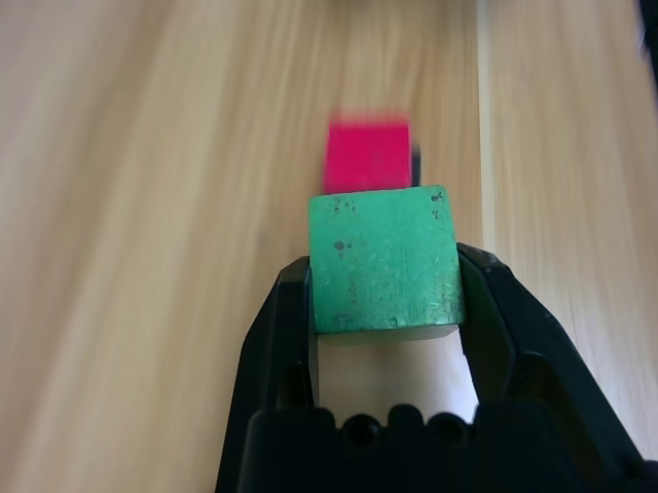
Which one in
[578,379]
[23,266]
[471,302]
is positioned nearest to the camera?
[578,379]

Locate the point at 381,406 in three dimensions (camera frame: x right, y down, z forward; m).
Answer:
(0.024, 0.073, 0.184)

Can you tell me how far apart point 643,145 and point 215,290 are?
239 millimetres

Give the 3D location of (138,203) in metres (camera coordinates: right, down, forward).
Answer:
(-0.115, -0.026, 0.245)

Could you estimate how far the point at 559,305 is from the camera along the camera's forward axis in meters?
0.190

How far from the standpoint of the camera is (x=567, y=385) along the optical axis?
2.90 inches

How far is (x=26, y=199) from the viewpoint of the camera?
257 mm

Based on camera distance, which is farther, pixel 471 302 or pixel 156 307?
pixel 156 307

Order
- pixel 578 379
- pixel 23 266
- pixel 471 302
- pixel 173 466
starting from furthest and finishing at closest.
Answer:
pixel 23 266 → pixel 173 466 → pixel 471 302 → pixel 578 379

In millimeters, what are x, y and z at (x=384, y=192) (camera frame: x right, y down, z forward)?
(16, -16, 121)

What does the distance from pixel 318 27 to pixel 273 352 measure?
257 millimetres

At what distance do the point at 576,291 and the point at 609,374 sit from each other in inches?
1.51

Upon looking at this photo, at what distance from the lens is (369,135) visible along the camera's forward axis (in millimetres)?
192

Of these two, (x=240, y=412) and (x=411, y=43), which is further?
(x=411, y=43)

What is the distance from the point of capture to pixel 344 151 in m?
0.191

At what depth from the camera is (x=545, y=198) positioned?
210 mm

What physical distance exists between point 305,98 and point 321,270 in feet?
0.571

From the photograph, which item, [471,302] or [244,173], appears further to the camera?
[244,173]

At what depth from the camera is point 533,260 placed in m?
0.199

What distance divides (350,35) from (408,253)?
0.695 ft

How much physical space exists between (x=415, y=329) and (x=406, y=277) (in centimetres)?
1.5

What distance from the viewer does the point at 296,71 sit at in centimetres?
26.6

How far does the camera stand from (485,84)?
0.790 ft
